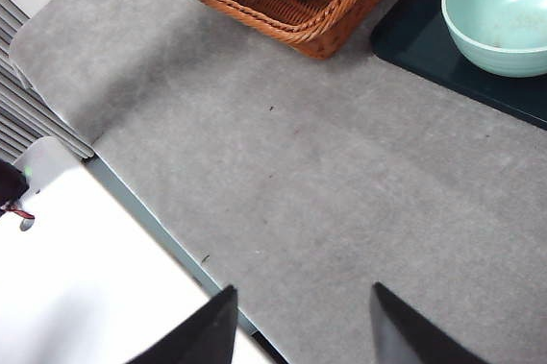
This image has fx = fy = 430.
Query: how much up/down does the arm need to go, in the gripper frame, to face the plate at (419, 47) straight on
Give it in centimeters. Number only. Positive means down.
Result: -5.4
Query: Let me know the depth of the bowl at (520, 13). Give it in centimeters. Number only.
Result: 36.6
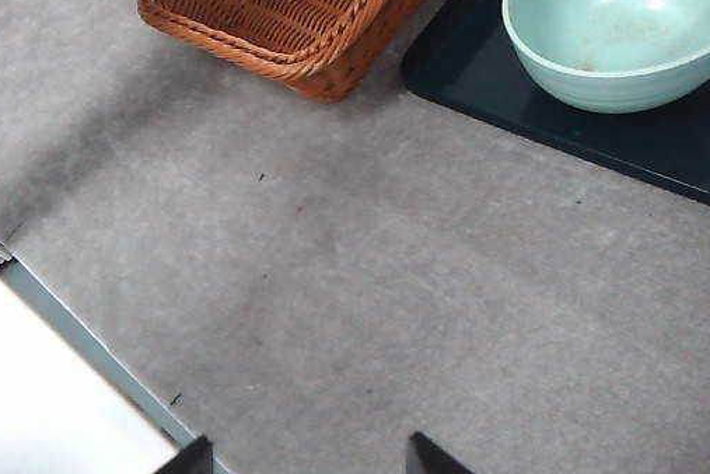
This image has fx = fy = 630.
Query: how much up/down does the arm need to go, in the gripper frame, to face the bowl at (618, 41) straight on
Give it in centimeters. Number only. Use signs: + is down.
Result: -8.1
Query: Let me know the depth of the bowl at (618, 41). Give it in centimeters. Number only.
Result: 35.9
